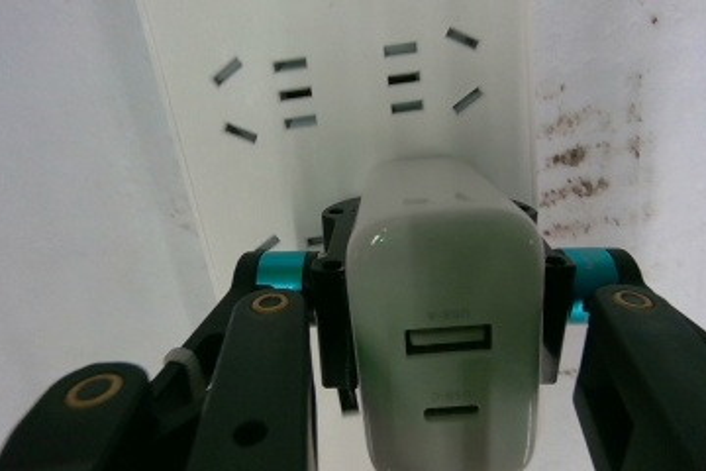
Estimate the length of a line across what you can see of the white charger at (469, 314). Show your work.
Real span ≈ 3.0 cm
Edge pixels: (352, 314), (542, 314)
Apparent span = 542 - 352 = 190 px
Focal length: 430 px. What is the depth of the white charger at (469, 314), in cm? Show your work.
Depth = focal length * real span / apparent span = 430 * 3.0 / 190 = 6.8 cm
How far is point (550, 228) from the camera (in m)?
0.139
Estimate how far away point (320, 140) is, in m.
0.100
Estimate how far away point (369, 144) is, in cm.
10.1
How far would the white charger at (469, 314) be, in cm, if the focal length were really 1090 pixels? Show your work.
Depth = focal length * real span / apparent span = 1090 * 3.0 / 190 = 17.2 cm
